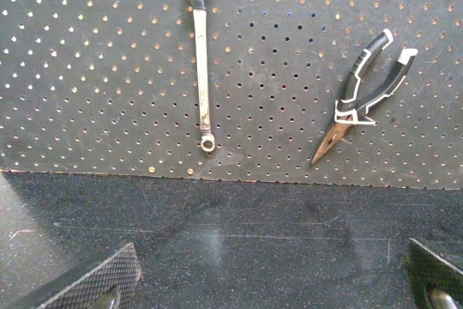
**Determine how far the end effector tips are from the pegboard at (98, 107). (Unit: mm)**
332 millimeters.

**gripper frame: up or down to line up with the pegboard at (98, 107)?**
Down.

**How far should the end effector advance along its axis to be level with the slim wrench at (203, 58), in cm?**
24.2 centimeters.

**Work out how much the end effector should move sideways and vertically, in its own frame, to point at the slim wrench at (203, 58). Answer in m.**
0.083 meters to the left, then 0.033 meters up.

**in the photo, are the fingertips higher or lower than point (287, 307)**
Higher.

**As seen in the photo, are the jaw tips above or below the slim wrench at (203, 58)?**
Below.

